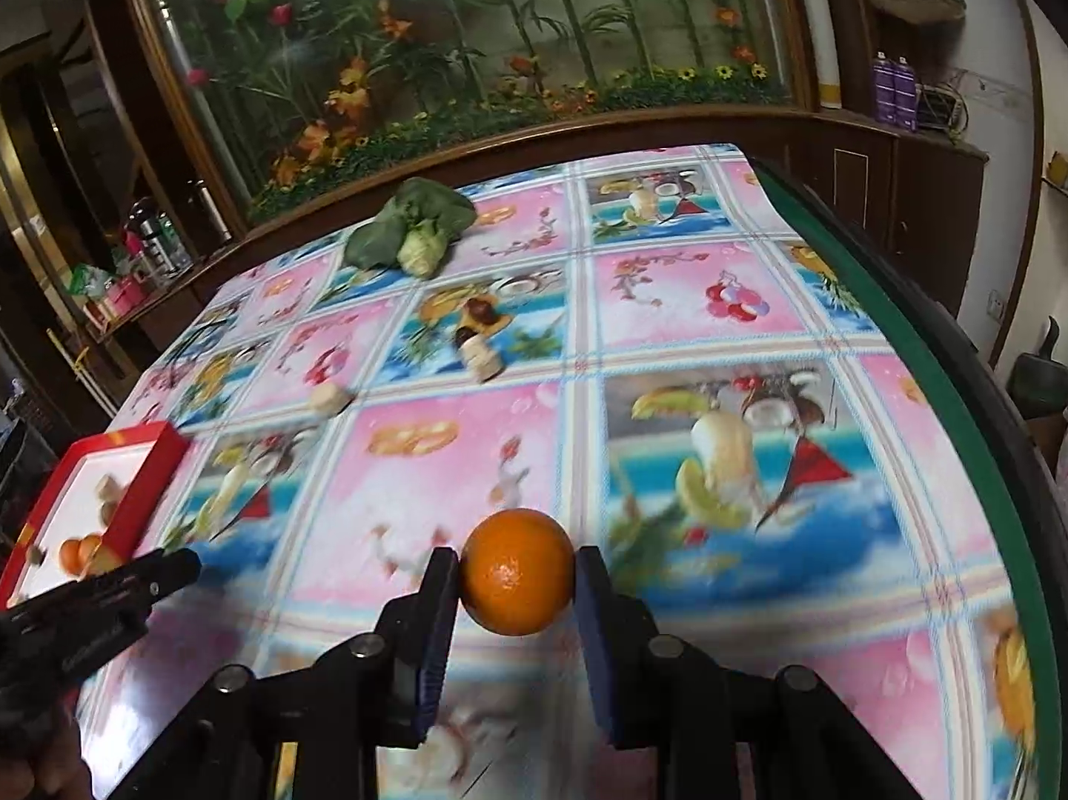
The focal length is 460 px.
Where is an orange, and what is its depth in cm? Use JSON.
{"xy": [519, 558], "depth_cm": 10.6}
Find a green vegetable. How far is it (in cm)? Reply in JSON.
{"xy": [412, 234], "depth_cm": 36.2}
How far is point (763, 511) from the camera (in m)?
0.154
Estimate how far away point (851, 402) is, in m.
0.172
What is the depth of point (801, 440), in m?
0.169
